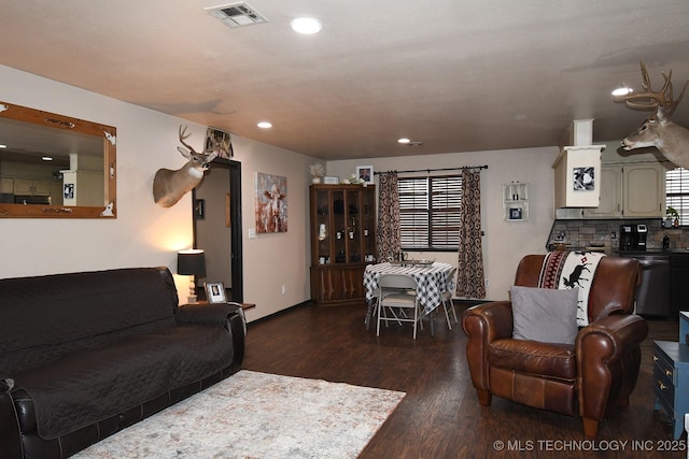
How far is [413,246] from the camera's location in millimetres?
7613

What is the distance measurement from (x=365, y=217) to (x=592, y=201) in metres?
3.56

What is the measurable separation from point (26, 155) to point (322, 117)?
261 cm

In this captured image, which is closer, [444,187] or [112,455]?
[112,455]

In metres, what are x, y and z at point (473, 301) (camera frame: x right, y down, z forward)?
(2.05, 1.15, 7.14)

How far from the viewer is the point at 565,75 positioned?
341cm

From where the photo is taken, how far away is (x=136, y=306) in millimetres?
3590

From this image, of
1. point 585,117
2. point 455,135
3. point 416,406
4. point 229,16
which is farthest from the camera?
point 455,135

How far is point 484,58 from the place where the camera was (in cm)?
306

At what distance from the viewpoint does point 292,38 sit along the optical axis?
2693 millimetres

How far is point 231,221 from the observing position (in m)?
5.64

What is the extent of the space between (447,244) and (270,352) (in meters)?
3.82

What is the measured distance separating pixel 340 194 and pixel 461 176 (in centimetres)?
198

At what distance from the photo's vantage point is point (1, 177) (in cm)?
309

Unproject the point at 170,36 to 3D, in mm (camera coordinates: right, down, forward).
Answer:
(-1024, -1142, 2639)

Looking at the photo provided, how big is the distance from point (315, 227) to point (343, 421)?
4.47 m

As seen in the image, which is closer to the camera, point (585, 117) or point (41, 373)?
point (41, 373)

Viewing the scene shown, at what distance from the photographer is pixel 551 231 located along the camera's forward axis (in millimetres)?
6797

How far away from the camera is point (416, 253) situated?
7562mm

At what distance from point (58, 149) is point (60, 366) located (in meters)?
1.74

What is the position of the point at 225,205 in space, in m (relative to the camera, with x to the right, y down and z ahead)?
(-2.20, -0.44, 8.28)

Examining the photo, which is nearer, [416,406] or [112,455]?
[112,455]

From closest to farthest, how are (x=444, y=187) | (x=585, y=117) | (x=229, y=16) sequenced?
(x=229, y=16) → (x=585, y=117) → (x=444, y=187)
